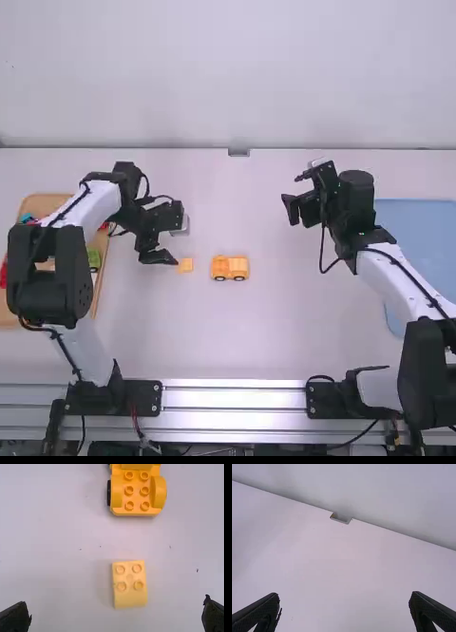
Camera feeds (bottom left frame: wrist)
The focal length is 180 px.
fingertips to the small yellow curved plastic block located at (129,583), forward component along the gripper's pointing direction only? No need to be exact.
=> 7 cm
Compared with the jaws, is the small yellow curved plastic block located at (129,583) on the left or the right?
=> right
